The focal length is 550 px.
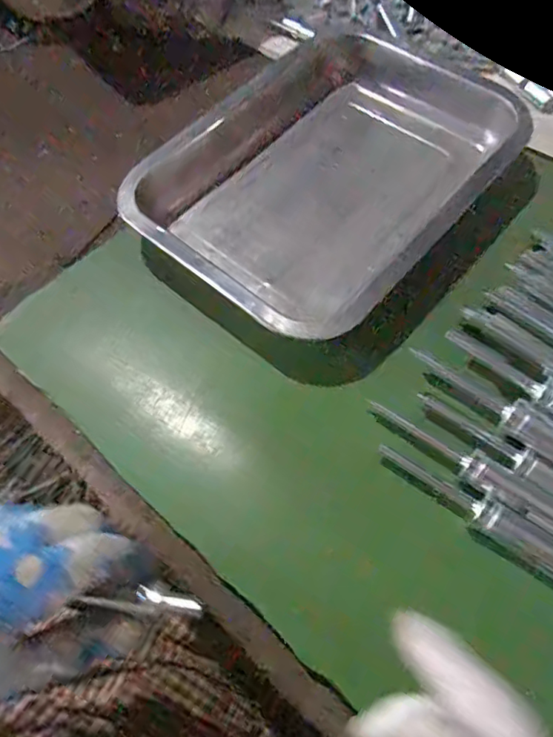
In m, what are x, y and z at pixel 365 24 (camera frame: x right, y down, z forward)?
(0.074, -0.285, 0.454)

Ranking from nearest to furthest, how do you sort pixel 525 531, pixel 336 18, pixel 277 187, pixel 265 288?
pixel 525 531
pixel 265 288
pixel 277 187
pixel 336 18

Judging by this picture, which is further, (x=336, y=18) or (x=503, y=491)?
(x=336, y=18)

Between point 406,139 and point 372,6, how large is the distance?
13.5 centimetres

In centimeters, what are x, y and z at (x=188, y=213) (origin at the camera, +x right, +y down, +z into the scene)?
(-6.2, -11.0, 38.9)

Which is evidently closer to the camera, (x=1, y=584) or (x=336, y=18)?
(x=1, y=584)

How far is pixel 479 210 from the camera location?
13.69 inches

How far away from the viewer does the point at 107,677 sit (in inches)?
15.24

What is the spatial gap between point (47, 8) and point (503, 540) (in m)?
0.55

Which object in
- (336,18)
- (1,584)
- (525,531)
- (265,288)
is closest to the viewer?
(1,584)

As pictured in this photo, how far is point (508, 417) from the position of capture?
0.28m

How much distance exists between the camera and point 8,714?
35.3cm

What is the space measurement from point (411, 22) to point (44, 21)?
320 millimetres

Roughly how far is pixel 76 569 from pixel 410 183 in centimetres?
32.6

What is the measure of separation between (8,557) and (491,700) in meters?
0.18

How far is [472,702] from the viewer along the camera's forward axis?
7.12 inches

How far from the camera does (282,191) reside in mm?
395

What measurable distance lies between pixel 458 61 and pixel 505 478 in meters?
0.36

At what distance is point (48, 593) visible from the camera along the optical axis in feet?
0.70

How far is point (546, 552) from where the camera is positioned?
0.27 m

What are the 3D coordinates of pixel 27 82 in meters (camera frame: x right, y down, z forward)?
(-0.228, -0.262, 0.503)

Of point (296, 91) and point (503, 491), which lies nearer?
point (503, 491)

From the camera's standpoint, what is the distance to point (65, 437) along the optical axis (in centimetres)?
32.8
